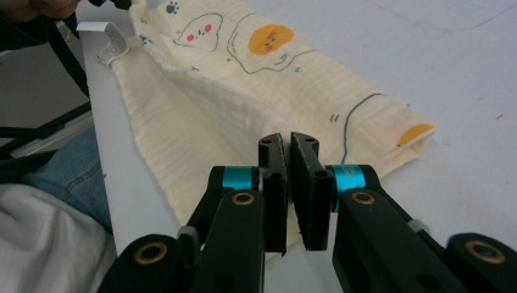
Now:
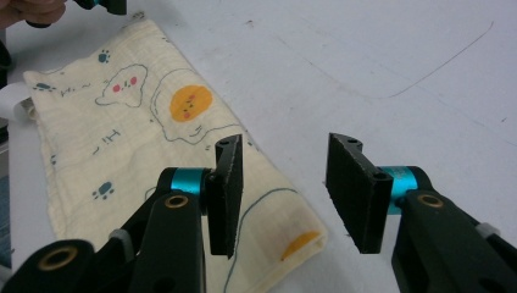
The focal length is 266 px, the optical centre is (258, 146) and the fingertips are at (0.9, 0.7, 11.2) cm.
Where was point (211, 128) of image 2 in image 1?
[298, 53]
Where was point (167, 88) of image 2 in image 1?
[245, 29]
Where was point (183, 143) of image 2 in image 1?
[268, 72]
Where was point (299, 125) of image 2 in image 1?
[377, 57]
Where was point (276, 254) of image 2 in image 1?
[391, 142]
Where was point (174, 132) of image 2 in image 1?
[257, 64]
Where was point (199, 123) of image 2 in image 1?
[284, 52]
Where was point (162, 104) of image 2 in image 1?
[240, 43]
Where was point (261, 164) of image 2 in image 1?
[351, 77]
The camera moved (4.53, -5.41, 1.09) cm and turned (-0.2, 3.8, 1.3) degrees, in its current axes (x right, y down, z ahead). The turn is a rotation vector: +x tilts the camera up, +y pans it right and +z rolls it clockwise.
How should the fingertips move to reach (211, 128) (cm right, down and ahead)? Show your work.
Match in image 1: (298, 53)
Lens distortion: small
With the camera's turn undone = (298, 53) rotated by (0.2, -3.8, -1.3) degrees = (278, 52)
Disparity in y = 52 - 128 = -76 px
Pixels from centre = 52 - 146 = -94 px
Depth = (focal length × move down - pixels from centre × move ahead) / disparity = (266 × (-5.41) - (-94) × 1.09) / (-76) = (-1439.06 - (-102.46)) / (-76) = -1336.6 / (-76) = 17.6 cm
Right of the camera = (x - centre x) × depth / focal length = (211 - 258) × 17.6 / 266 = -3.1 cm
Down from the camera = (y - centre y) × depth / focal length = (128 - 146) × 17.6 / 266 = -1.2 cm
Offset = (right, down, depth) - fingertips = (-3.1, -1.2, 17.6) - (0.9, 0.7, 11.2) = (-4.0, -1.9, 6.4) cm
Between the fingers? no
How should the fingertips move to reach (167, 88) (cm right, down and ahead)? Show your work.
Match in image 1: (245, 29)
Lens distortion: small
With the camera's turn undone = (245, 29) rotated by (0.2, -3.8, -1.3) degrees = (225, 28)
Disparity in y = 28 - 88 = -60 px
Pixels from centre = 28 - 146 = -118 px
Depth = (focal length × move down - pixels from centre × move ahead) / disparity = (266 × (-5.41) - (-118) × 1.09) / (-60) = (-1439.06 - (-128.62)) / (-60) = -1310.44 / (-60) = 21.8 cm
Right of the camera = (x - centre x) × depth / focal length = (167 - 258) × 21.8 / 266 = -7.5 cm
Down from the camera = (y - centre y) × depth / focal length = (88 - 146) × 21.8 / 266 = -4.8 cm
Offset = (right, down, depth) - fingertips = (-7.5, -4.8, 21.8) - (0.9, 0.7, 11.2) = (-8.4, -5.5, 10.6) cm
Between the fingers? no
